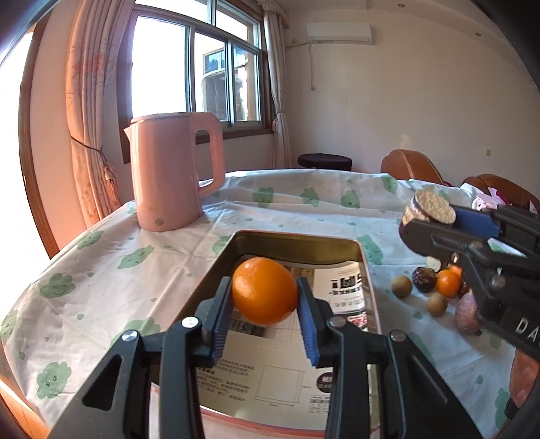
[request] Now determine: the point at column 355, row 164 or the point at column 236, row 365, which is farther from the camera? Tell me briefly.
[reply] Farther: the point at column 355, row 164
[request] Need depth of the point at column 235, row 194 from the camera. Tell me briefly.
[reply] The camera is 437 millimetres from the point at column 235, row 194.
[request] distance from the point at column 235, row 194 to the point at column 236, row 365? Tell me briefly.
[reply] Looks like 352 millimetres.
